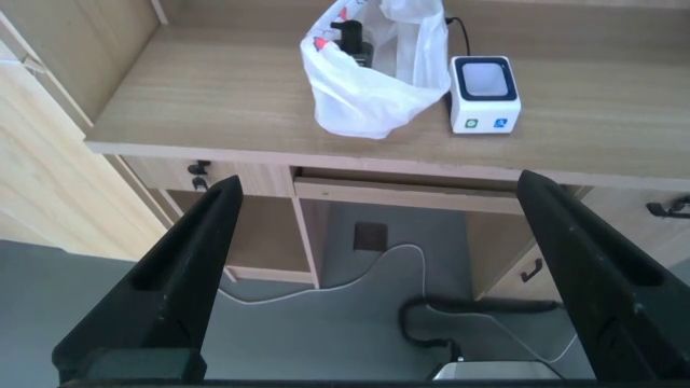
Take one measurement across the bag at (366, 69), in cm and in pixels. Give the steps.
Real size: about 21.9 cm
Edge pixels: (305, 69), (447, 69)
Apparent size = 447 - 305 = 142 px
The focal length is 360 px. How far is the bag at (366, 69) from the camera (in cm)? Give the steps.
Distance = focal length * real size / apparent size = 360 * 21.9 / 142 = 55.5 cm
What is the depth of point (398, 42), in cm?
66.8
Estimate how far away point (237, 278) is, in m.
1.183
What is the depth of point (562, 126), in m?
0.583
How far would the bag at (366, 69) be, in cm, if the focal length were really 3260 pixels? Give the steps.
Distance = focal length * real size / apparent size = 3260 * 21.9 / 142 = 502.8 cm
